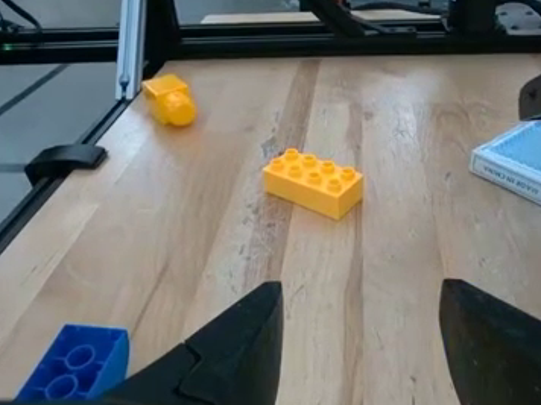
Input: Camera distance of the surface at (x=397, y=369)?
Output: about 22.5 centimetres
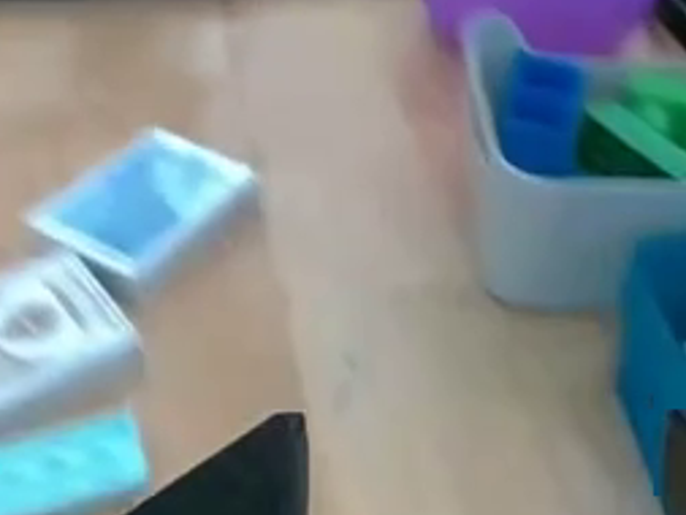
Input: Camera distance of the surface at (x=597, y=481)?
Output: about 33.7 centimetres
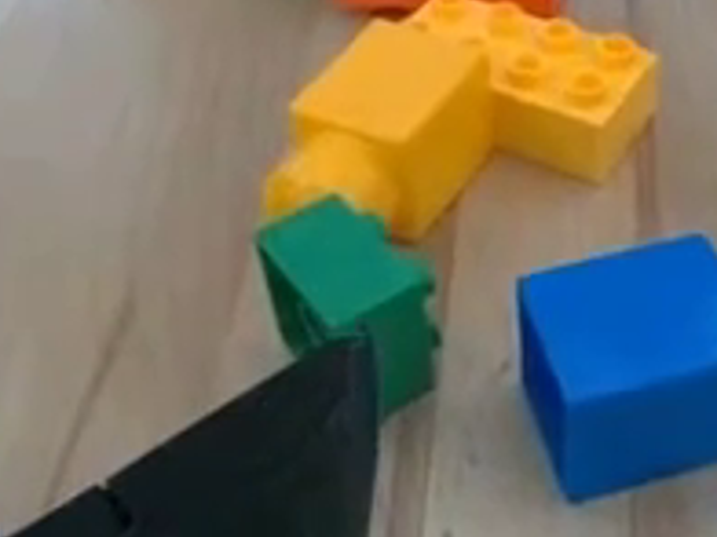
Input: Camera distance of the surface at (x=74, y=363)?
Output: about 26.2 centimetres
